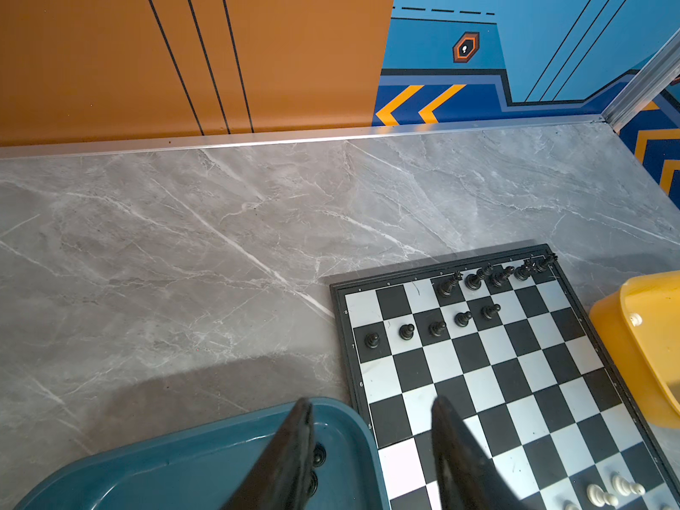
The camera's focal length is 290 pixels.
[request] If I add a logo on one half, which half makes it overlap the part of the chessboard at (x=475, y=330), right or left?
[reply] Right
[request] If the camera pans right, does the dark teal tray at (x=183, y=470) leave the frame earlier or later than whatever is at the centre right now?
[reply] Earlier
